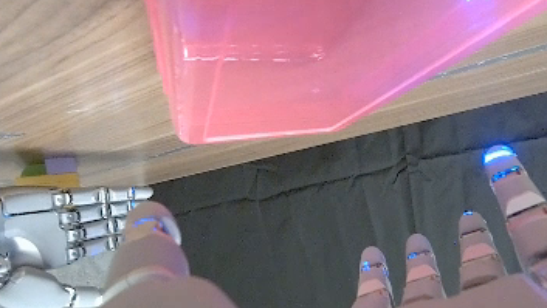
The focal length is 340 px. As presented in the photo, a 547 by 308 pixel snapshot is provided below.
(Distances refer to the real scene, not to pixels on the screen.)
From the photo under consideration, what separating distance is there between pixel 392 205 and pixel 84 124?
58.6 cm

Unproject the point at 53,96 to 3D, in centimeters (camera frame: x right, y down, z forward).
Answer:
(-16.1, -3.6, 29.6)

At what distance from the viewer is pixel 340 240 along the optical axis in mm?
800

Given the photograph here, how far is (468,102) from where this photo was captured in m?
0.520

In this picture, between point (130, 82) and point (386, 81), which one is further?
point (130, 82)

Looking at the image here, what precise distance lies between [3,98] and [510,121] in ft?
2.358

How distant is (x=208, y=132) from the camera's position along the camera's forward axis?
0.710 feet

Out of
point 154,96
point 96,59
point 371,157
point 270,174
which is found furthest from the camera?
point 270,174

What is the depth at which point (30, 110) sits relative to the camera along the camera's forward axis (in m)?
0.319

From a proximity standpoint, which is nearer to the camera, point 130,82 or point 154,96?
point 130,82

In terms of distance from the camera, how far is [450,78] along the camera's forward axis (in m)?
0.375

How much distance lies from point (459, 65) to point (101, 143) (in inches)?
16.22

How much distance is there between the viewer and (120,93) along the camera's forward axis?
1.007 ft

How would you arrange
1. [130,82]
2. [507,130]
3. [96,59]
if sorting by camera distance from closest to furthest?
[96,59] < [130,82] < [507,130]

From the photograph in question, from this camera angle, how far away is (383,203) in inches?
29.13

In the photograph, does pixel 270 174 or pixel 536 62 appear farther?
pixel 270 174

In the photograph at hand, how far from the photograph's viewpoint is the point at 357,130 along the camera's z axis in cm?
60.5

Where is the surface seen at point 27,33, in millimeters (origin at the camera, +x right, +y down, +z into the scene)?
(-123, -54, 209)

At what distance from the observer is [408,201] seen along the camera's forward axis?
2.341ft

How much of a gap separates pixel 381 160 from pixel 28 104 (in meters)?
0.604

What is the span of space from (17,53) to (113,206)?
0.912ft

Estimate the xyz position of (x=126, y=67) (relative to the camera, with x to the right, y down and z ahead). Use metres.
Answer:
(-0.096, -0.051, 0.261)

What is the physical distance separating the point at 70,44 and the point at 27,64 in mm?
37
